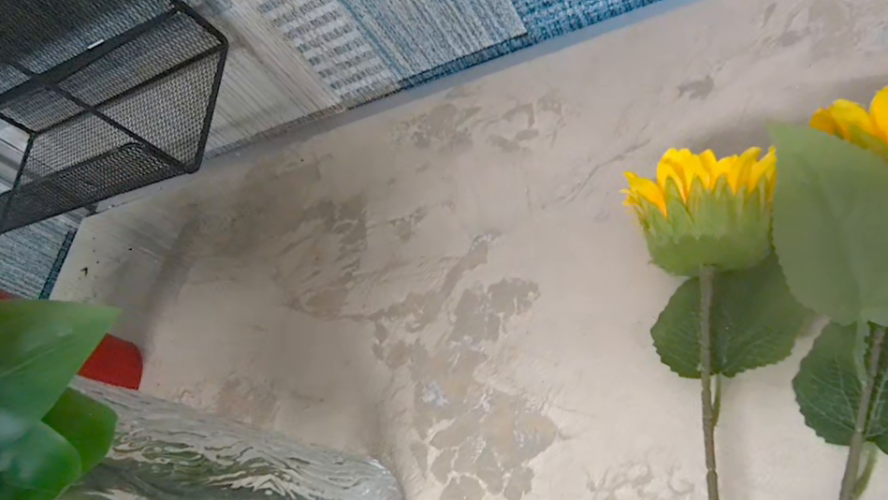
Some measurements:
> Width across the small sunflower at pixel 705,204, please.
around 6.1 centimeters
